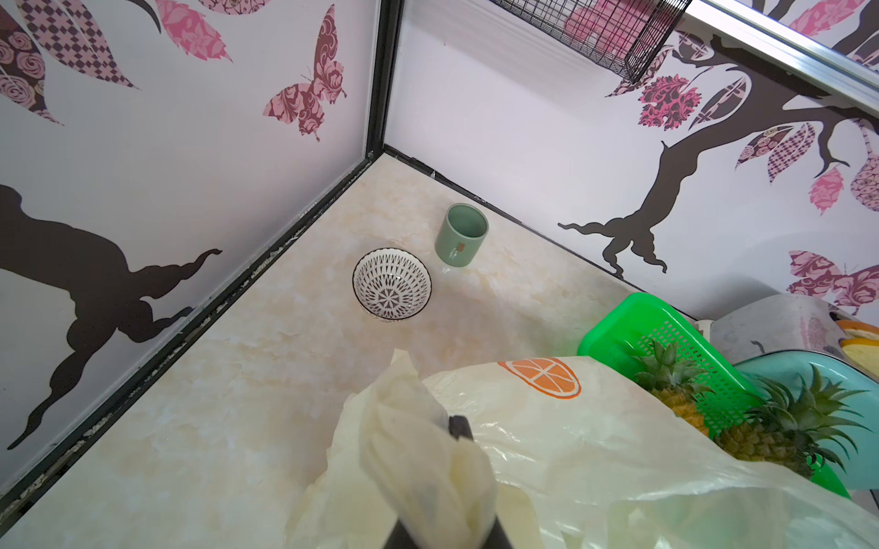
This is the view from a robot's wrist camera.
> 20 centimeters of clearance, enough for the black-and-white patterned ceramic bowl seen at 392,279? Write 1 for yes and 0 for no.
1
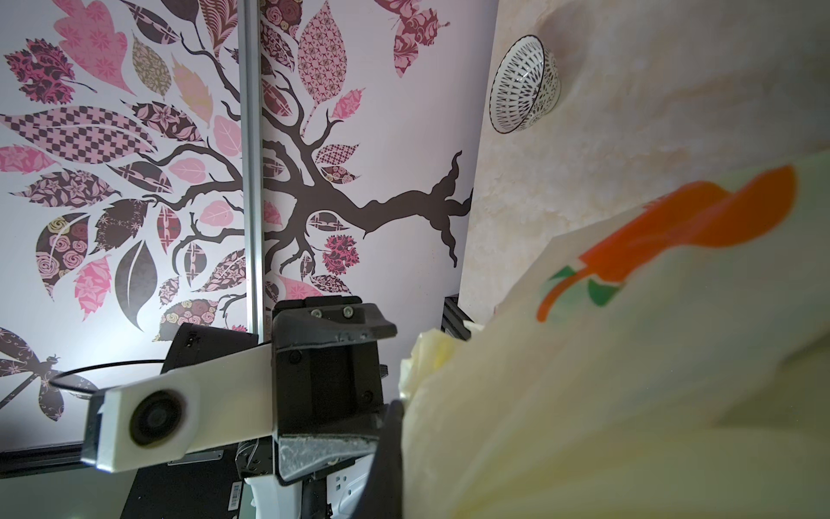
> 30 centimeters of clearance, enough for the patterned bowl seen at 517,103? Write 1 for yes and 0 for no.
1
